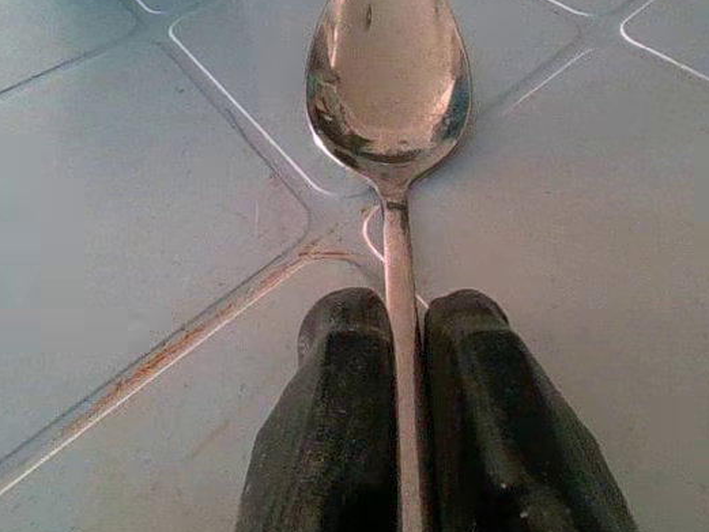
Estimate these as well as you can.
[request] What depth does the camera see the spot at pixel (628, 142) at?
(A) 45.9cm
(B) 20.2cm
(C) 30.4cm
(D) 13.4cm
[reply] D
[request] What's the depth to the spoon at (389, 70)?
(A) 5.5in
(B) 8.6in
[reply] A
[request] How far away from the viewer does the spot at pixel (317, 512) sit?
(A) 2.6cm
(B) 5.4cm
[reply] B
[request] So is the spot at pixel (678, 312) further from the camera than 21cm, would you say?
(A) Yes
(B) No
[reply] B
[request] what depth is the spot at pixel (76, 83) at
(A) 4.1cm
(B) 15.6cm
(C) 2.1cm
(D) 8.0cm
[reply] B
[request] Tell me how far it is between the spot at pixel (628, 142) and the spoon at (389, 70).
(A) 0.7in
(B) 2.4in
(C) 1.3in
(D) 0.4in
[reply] B
